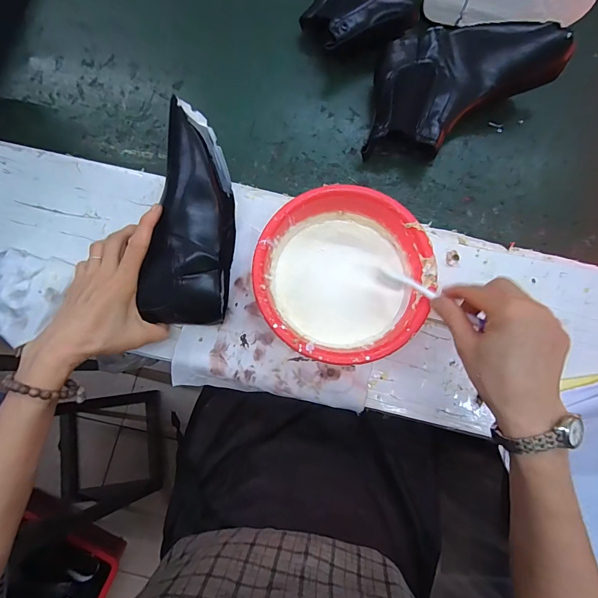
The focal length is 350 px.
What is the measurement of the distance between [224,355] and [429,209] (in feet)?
1.140

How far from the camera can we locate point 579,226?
1.609ft

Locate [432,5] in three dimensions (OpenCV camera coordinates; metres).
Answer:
(0.201, -0.441, 0.522)

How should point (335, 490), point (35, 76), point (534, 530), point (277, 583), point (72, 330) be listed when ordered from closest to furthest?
1. point (277, 583)
2. point (534, 530)
3. point (72, 330)
4. point (335, 490)
5. point (35, 76)

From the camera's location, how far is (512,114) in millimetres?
518

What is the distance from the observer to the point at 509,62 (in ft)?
1.494

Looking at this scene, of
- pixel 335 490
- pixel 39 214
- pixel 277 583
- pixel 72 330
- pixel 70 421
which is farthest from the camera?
pixel 70 421

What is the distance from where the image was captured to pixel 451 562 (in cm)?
60.6

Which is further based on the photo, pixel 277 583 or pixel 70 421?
pixel 70 421

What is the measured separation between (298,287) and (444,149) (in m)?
0.311

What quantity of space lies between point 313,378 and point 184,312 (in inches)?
6.73

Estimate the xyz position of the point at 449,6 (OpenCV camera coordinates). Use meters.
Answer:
(0.224, -0.435, 0.517)

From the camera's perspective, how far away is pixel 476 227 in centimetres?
48.8

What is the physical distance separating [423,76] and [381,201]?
0.217 meters

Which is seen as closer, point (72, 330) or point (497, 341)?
point (497, 341)

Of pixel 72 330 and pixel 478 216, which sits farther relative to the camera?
pixel 478 216

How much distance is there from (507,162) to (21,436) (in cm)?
67.0

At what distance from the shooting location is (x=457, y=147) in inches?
20.18

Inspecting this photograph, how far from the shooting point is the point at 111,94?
0.533 metres

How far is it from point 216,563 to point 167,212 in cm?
32.5

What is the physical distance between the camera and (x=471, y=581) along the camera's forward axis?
20.35 inches

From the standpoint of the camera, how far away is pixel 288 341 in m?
0.361

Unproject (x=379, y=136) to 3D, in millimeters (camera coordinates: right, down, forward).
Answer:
(110, -220, 471)
